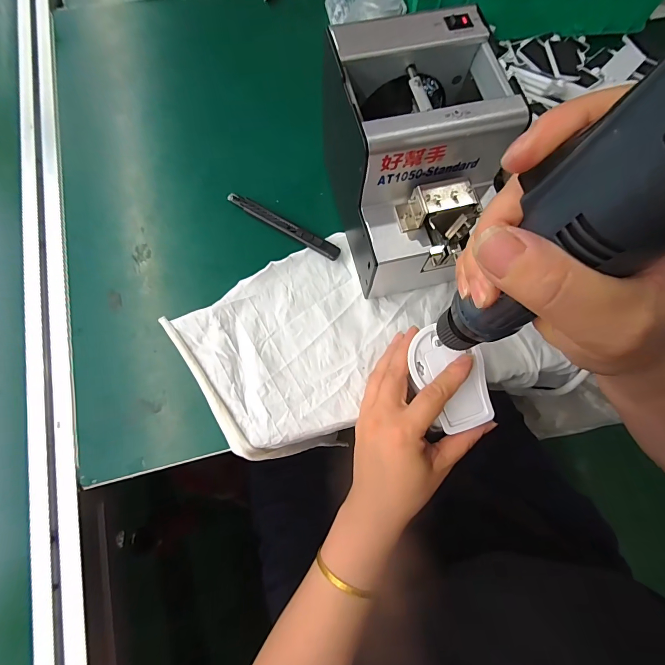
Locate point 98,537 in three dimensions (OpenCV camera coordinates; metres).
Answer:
(-0.204, 0.179, 0.315)

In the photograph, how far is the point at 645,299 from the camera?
12.4 cm

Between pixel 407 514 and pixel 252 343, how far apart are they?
201 millimetres

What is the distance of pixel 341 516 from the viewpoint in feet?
1.014

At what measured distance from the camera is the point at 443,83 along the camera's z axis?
0.315 metres

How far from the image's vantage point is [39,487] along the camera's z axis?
0.520m

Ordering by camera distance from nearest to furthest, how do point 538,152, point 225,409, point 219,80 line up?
point 538,152
point 225,409
point 219,80

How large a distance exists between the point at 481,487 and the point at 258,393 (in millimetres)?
316

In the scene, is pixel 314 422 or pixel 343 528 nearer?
pixel 343 528

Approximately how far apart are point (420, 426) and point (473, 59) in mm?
301

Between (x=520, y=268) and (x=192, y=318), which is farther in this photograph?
(x=192, y=318)

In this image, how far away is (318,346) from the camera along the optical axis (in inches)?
14.00

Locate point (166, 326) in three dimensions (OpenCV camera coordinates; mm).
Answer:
(-160, -6, 350)

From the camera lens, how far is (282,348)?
35.3cm

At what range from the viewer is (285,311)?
1.192ft

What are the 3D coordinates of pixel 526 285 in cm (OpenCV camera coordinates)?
(6.9, -1.7, 12.8)

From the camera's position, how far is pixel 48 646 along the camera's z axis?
478mm

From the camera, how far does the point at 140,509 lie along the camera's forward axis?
762 millimetres

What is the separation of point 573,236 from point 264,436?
0.926 ft

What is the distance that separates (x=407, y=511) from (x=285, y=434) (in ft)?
0.401

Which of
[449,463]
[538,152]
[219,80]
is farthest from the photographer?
[219,80]

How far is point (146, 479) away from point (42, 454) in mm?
265

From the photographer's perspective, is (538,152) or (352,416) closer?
(538,152)
